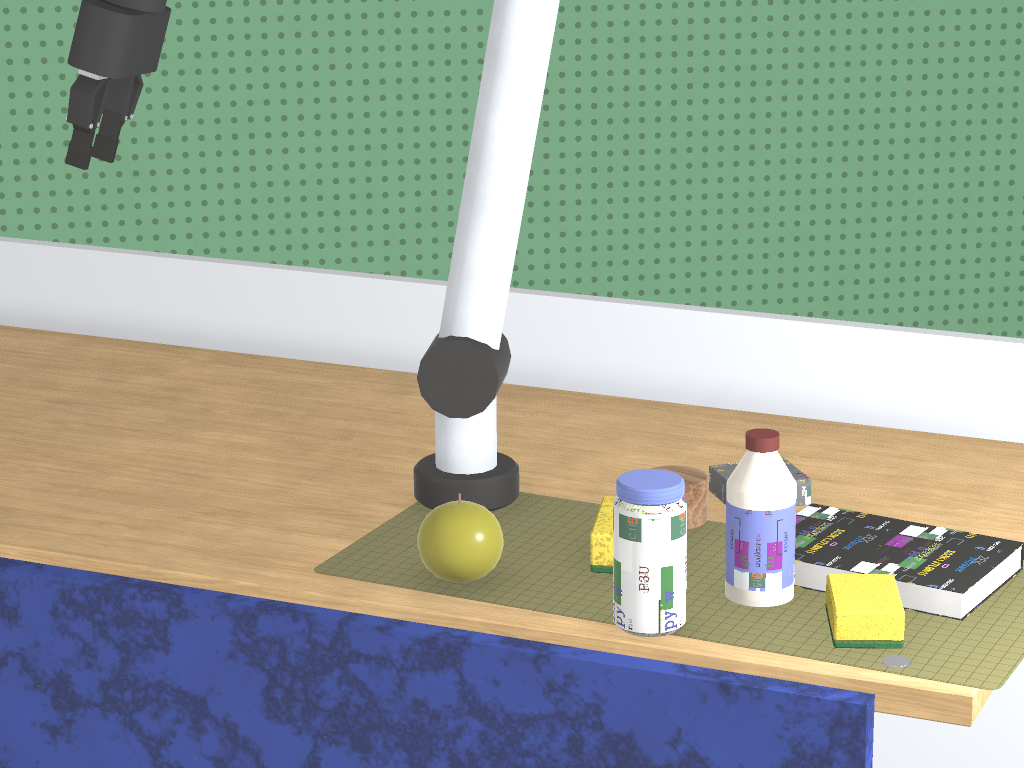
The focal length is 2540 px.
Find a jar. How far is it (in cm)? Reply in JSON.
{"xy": [649, 552], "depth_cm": 216.9}
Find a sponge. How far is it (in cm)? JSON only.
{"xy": [864, 611], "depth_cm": 216.1}
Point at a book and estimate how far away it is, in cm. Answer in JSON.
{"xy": [905, 553], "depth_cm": 231.3}
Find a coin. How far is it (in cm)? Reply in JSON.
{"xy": [896, 661], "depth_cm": 213.7}
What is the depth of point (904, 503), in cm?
252.2
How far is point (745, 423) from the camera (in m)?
2.776
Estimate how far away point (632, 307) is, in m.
2.844
